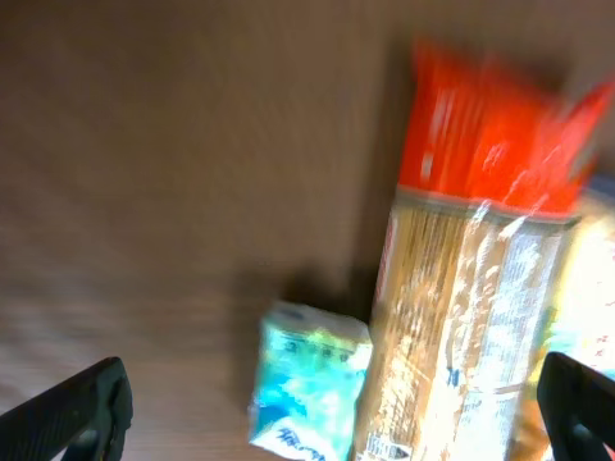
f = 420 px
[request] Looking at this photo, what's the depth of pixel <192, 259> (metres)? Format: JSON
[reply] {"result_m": 0.215}
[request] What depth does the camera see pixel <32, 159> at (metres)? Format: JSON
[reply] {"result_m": 0.204}
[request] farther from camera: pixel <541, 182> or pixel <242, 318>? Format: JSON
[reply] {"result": "pixel <242, 318>"}
